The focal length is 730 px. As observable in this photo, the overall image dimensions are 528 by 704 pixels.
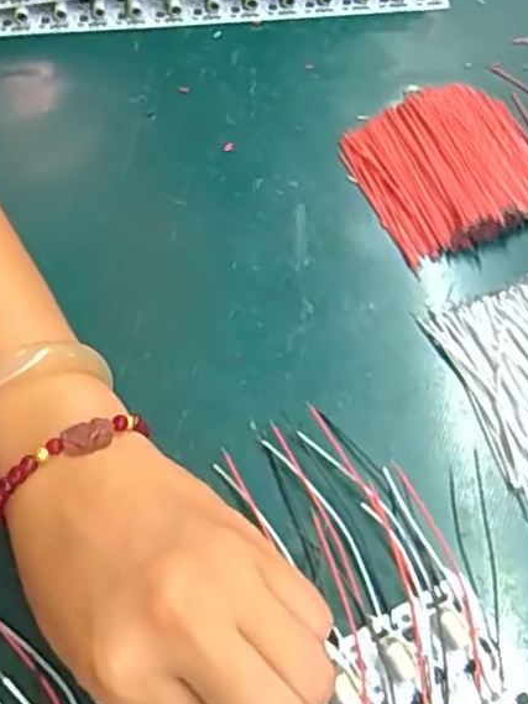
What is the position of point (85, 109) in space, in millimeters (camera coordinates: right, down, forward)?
(-99, -135, 390)

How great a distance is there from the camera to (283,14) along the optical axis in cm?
42.5

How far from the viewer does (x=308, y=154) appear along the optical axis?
0.381 metres

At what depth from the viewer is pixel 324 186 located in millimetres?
371

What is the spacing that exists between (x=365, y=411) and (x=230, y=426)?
5.8cm

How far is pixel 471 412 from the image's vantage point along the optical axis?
1.031 ft

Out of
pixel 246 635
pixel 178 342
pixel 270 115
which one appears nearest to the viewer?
pixel 246 635

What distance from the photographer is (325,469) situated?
302 millimetres

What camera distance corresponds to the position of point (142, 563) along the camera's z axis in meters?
0.212

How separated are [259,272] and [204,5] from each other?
0.189 m

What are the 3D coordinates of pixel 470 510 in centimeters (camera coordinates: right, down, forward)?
(8.1, 6.1, 29.8)

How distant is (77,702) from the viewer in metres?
0.261

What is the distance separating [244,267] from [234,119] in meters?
0.095

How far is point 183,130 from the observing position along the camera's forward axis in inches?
15.04

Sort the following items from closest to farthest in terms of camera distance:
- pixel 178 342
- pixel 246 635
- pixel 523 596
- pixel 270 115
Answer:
pixel 246 635, pixel 523 596, pixel 178 342, pixel 270 115

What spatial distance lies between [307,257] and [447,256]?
6.6 cm

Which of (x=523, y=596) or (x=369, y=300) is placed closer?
(x=523, y=596)

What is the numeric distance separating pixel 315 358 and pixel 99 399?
102 millimetres

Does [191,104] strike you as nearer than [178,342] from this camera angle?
No

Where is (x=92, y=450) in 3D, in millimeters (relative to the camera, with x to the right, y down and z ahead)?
(-59, 33, 250)

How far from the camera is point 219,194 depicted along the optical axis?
365 millimetres

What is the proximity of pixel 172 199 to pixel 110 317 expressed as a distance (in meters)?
0.073

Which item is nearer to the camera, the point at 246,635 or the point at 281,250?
the point at 246,635
